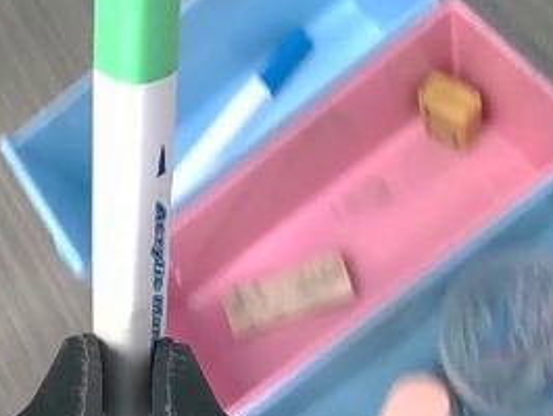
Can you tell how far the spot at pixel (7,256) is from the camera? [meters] approx. 0.399 meters
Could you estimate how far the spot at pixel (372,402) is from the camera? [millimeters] approx. 338 millimeters
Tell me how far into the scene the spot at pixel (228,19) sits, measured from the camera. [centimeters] approx. 35.9 centimeters
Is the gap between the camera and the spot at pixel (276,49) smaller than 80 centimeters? yes
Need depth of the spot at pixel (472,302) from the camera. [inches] approx. 11.8 inches
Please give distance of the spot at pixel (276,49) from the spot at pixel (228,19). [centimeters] approx. 4.3 centimeters
